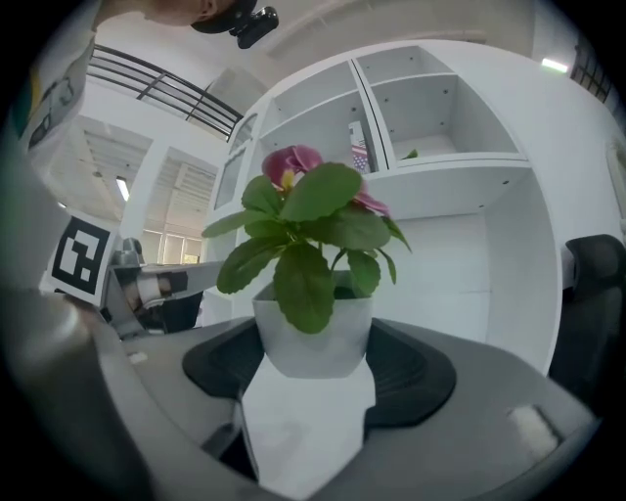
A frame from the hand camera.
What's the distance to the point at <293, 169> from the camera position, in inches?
About 3.0 inches from the camera.
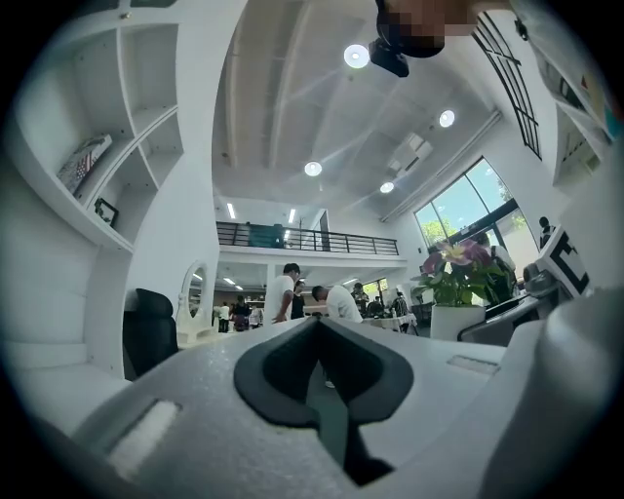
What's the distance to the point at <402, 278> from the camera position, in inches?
About 192.8 inches from the camera.
